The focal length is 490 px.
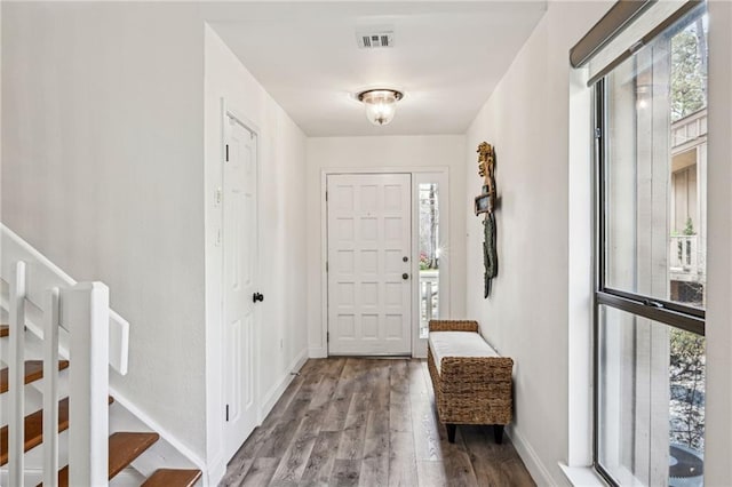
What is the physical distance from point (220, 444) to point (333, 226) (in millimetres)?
2997

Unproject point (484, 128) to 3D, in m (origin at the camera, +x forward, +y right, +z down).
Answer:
(4.08, 0.98, -0.95)

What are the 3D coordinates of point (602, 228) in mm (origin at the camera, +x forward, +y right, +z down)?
(2066, 986, -64)

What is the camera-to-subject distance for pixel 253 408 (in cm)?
327

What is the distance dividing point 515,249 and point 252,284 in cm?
172

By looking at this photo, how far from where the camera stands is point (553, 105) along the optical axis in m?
2.30

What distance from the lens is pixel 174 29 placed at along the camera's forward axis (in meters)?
2.49

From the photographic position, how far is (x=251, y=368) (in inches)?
127

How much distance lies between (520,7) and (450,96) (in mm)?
1466

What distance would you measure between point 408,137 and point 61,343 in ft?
12.4

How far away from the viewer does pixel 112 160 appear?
8.27 feet

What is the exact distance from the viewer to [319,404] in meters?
3.81

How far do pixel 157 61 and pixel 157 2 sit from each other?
0.95 ft

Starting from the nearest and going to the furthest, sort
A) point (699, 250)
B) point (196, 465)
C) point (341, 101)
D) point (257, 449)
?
1. point (699, 250)
2. point (196, 465)
3. point (257, 449)
4. point (341, 101)

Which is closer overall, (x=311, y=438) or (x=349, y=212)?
(x=311, y=438)

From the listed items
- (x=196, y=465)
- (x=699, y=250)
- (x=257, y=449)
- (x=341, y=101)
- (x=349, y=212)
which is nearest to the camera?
(x=699, y=250)

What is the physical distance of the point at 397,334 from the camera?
534 centimetres

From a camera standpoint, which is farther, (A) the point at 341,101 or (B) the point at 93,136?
(A) the point at 341,101

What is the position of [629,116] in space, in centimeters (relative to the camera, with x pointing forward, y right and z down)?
(182, 97, -47)

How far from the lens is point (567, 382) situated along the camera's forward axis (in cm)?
213

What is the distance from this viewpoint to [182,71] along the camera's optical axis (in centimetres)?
248

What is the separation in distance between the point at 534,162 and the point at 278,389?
2.59 metres

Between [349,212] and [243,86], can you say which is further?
[349,212]
